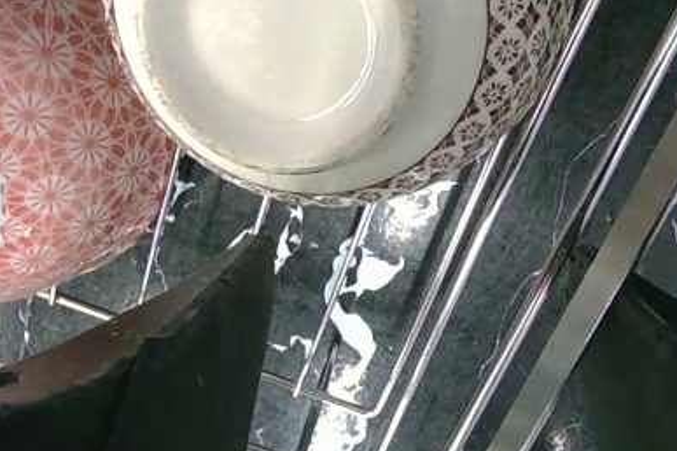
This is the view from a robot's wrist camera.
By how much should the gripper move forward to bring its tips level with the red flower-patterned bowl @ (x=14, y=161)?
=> 25 mm
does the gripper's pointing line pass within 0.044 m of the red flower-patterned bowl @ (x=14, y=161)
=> no
